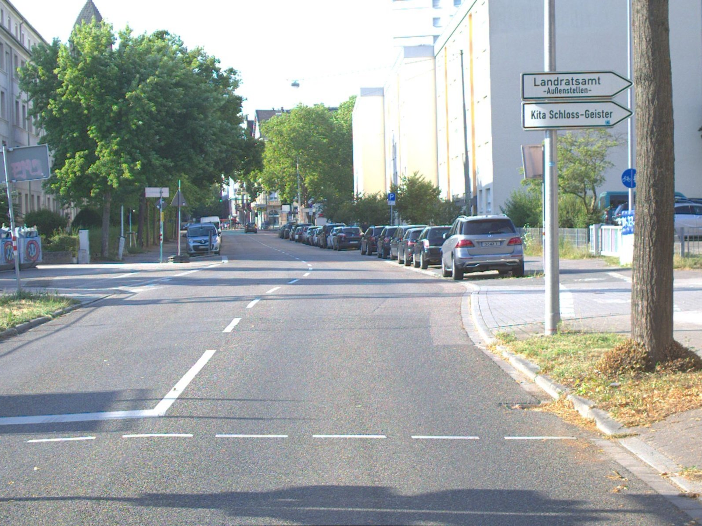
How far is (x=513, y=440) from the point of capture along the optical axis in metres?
10.9

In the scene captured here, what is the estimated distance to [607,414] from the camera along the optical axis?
11813 millimetres

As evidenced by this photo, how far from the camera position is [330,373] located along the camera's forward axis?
15628mm

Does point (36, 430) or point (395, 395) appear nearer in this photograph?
point (36, 430)

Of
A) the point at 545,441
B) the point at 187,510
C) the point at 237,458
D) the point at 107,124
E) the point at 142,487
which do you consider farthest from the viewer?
the point at 107,124

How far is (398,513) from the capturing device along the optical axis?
819cm

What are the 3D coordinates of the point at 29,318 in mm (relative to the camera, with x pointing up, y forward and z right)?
(-888, 24254, -5206)

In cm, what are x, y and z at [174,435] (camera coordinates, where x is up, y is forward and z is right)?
(-125, 1097, -129)

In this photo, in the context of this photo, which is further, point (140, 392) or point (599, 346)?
point (599, 346)

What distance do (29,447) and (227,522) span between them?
3.17m

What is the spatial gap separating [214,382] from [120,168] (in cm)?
5324

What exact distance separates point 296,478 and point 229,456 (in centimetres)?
96

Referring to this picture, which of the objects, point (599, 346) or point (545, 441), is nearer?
point (545, 441)

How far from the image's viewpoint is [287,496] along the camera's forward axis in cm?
861

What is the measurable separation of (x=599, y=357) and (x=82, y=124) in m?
54.8

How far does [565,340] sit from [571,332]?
1.11 meters

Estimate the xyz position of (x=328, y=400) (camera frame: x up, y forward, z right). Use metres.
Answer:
(-1.20, 13.15, -0.19)

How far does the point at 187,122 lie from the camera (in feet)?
229

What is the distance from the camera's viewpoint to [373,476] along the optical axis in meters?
9.31

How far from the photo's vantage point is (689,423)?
1107 cm

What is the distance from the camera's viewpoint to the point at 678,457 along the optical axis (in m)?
10.0

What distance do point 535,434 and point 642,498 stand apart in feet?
8.66

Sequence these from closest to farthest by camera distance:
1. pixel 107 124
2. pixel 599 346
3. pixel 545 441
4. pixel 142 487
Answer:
pixel 142 487
pixel 545 441
pixel 599 346
pixel 107 124
